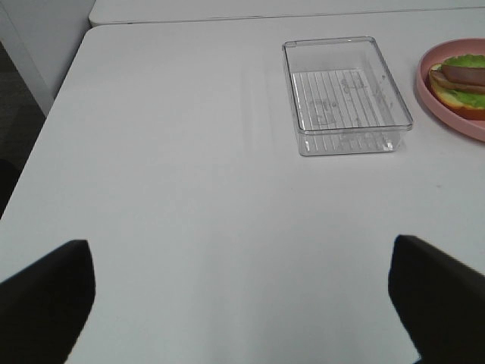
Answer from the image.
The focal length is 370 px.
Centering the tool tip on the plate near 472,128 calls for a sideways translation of 28.6 cm right.
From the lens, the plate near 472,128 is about 45.9 cm away.
